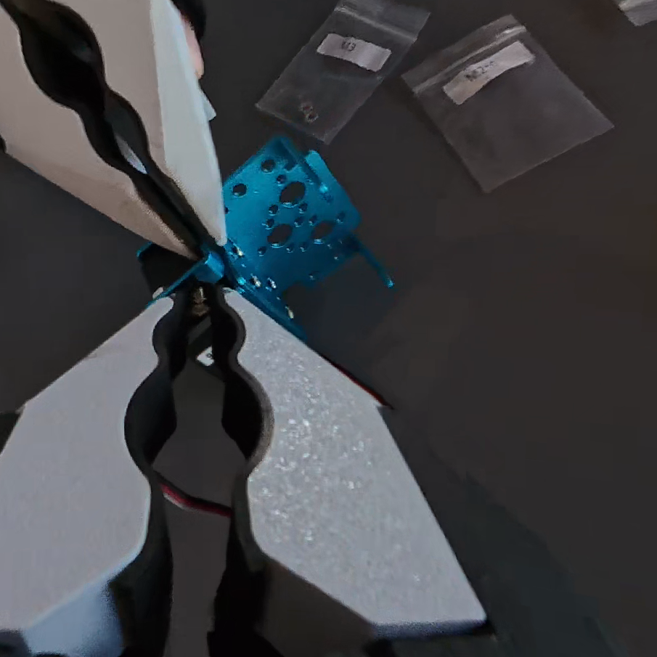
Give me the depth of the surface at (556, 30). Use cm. 23.1 cm.
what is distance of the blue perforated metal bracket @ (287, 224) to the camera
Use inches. 6.8 in.
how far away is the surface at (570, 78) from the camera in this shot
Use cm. 22.2 cm.
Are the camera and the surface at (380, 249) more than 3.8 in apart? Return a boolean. True
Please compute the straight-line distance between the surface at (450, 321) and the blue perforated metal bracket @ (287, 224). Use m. 0.061 m.
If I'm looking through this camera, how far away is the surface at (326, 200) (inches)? 6.7 in.
